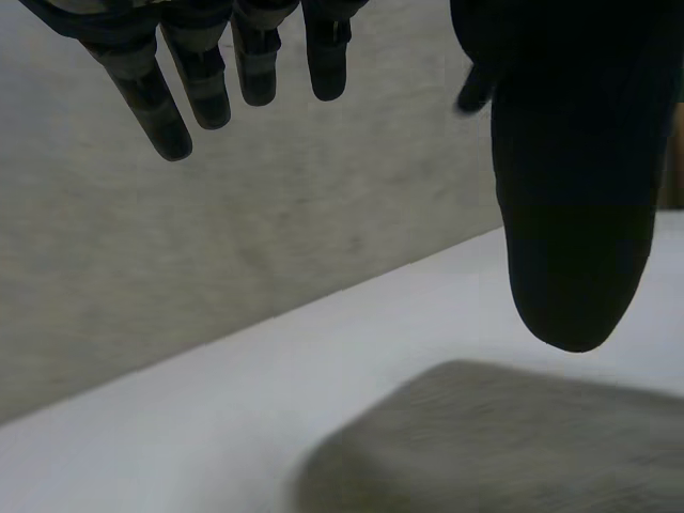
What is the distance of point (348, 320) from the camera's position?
1.908 feet

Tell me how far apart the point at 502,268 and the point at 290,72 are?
0.450 m

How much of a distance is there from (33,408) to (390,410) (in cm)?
50.1

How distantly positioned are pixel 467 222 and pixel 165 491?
699 mm

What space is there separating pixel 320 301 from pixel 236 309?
13.6 cm

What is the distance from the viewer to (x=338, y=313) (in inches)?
24.31

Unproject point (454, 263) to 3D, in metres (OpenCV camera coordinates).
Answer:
(0.187, 0.006, 0.703)

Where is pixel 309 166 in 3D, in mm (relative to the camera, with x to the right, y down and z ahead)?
(-55, -155, 693)

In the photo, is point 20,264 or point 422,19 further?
point 422,19

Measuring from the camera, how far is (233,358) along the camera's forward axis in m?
0.561

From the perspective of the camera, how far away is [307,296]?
71.0cm

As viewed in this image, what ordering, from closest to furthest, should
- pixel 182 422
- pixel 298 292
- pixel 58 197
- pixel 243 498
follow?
1. pixel 243 498
2. pixel 182 422
3. pixel 58 197
4. pixel 298 292

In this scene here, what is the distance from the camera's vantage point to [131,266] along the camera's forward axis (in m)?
0.593

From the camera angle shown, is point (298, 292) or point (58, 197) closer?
point (58, 197)

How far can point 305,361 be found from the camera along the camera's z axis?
0.489m

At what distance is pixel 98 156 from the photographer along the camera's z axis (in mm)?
564

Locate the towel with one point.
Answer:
(503, 445)

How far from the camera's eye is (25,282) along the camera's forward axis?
1.775ft
